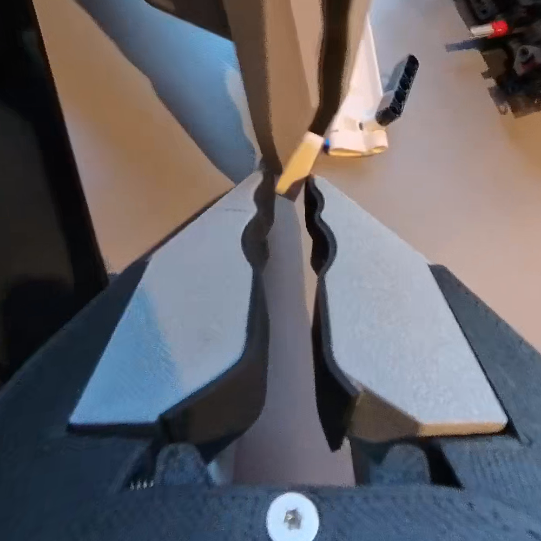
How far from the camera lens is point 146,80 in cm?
15.8

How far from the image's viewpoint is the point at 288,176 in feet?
0.458

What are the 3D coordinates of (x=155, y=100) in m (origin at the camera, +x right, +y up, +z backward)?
(-0.043, 0.064, -0.157)

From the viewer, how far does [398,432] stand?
6.7 cm

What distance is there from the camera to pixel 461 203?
19.6cm

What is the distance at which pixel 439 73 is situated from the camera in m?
0.209

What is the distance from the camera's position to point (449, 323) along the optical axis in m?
0.081

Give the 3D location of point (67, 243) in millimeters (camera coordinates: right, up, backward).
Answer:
(-159, 25, -351)

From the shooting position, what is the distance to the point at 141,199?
0.149m

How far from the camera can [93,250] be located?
0.492ft

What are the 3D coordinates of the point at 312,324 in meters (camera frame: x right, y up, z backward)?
(0.015, -0.018, -0.156)

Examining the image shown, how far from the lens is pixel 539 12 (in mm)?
204
